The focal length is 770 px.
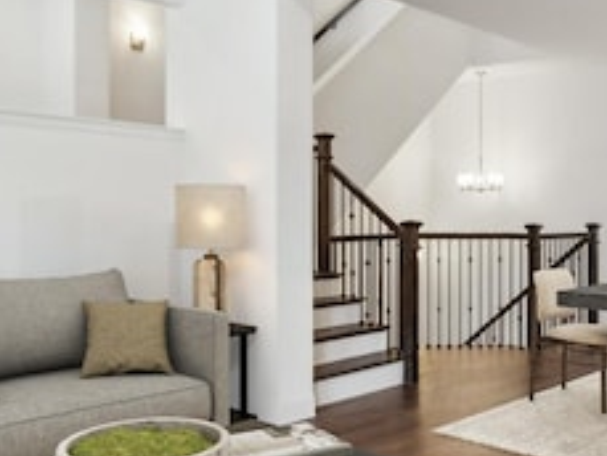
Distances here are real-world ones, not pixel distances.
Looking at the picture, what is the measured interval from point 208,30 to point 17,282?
6.49 ft

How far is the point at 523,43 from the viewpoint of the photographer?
7.49m

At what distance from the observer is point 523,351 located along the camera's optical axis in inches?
258

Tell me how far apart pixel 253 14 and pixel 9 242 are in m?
1.87

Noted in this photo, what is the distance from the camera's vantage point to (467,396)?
4959 millimetres

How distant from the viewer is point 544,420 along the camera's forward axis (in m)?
4.36

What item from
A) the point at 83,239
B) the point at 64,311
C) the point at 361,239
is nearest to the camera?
the point at 64,311

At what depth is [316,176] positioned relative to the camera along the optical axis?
579cm

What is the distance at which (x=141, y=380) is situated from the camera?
351 centimetres

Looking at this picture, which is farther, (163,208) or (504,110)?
(504,110)

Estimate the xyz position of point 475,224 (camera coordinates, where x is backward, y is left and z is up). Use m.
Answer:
(-9.44, -2.15, 0.06)

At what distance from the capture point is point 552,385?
518cm

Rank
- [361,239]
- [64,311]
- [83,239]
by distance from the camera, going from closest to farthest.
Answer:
1. [64,311]
2. [83,239]
3. [361,239]

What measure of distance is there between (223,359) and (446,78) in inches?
198

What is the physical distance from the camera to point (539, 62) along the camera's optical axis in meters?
8.68

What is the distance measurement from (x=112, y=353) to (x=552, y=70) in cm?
682

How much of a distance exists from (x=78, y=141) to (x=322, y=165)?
75.2 inches

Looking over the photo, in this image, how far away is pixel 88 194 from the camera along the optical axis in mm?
4466

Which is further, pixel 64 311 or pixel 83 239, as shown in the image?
pixel 83 239

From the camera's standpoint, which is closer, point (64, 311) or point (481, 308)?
point (64, 311)

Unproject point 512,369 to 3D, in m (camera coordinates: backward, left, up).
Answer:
(-5.72, -1.58, -1.06)

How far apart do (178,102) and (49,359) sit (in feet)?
6.43

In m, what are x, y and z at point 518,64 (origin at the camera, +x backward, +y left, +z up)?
(-8.84, -2.52, 1.91)
